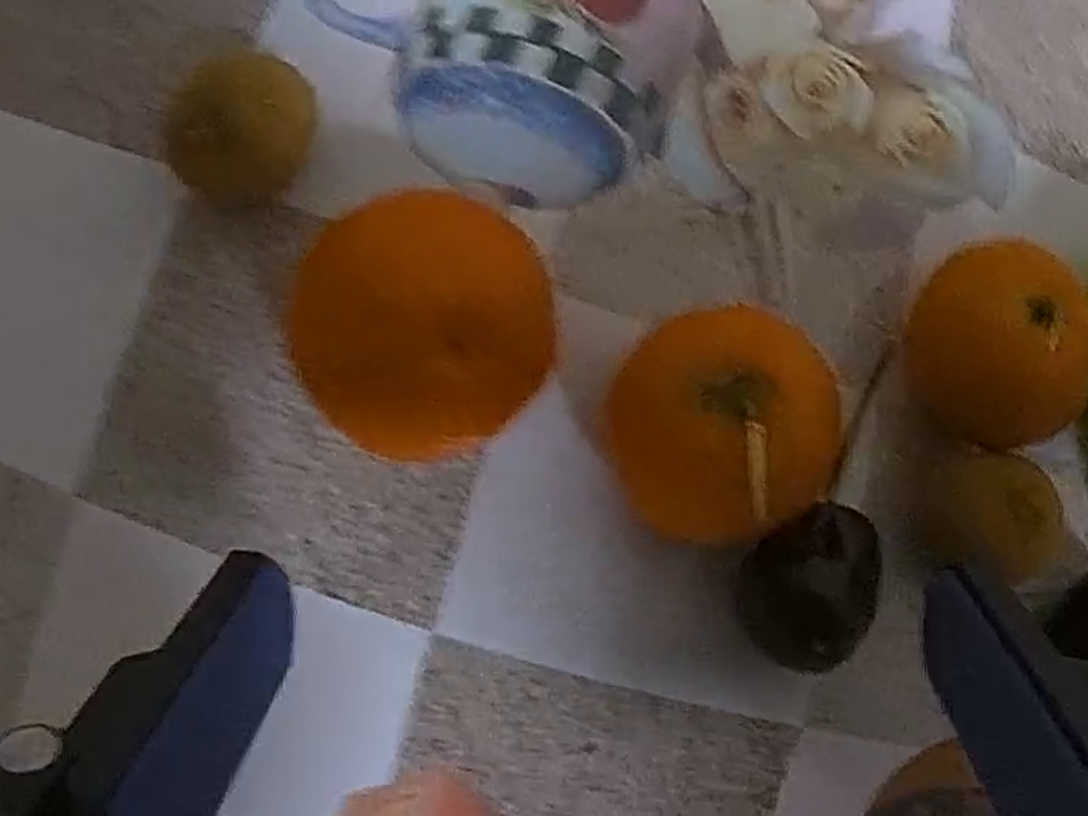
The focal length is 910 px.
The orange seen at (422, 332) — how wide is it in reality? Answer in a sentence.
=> I'd estimate 38 mm.
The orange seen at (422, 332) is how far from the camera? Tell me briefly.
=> Somewhere near 122 mm.
